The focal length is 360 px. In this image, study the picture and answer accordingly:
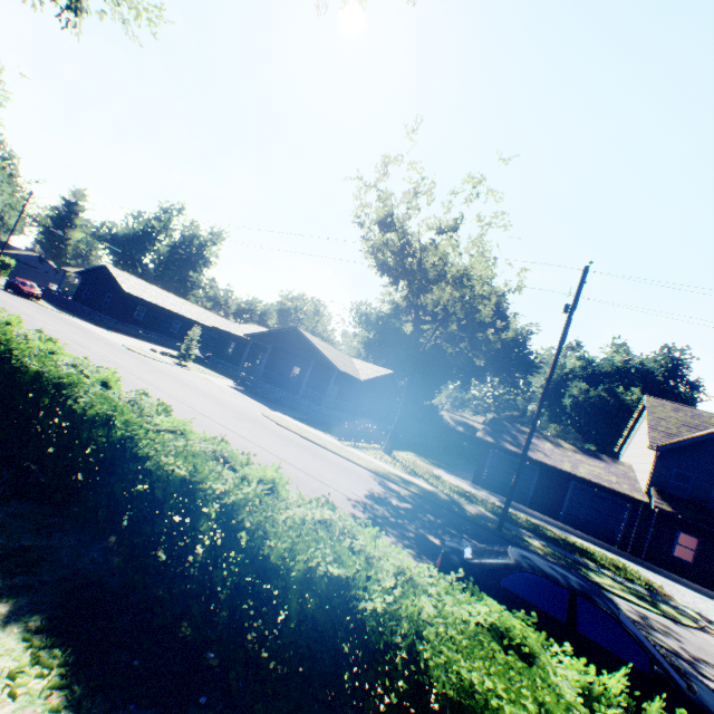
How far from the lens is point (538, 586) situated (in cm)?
591

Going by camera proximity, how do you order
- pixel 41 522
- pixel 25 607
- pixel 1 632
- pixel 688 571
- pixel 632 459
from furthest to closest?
pixel 632 459
pixel 688 571
pixel 41 522
pixel 25 607
pixel 1 632

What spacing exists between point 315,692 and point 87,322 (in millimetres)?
41866

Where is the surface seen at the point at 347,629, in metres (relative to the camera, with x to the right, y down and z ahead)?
(-0.09, 2.55, 3.34)

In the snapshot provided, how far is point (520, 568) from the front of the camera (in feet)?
20.0

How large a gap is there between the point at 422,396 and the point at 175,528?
5338 cm

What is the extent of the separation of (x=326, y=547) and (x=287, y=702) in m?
1.39

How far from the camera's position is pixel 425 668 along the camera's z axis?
2.93m

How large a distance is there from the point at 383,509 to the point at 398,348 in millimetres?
37610

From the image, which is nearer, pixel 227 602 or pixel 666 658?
pixel 227 602

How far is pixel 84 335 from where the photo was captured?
25.8 metres

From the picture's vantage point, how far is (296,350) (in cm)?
3145

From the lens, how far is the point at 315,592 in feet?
11.2

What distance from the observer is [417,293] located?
79.4 ft

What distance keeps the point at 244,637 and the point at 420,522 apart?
9482 millimetres

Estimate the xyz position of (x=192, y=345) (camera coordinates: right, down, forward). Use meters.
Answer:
(-14.82, -1.06, 32.16)

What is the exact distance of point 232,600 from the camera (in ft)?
12.6

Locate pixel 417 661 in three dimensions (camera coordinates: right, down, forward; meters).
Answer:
(0.51, 2.54, 2.98)

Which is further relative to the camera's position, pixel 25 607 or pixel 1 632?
pixel 25 607

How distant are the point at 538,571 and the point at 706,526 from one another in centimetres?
2331

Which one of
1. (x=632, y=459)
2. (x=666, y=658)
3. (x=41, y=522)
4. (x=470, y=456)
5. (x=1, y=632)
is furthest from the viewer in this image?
(x=470, y=456)

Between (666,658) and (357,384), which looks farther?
(357,384)

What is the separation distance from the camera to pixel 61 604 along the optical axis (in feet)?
12.6
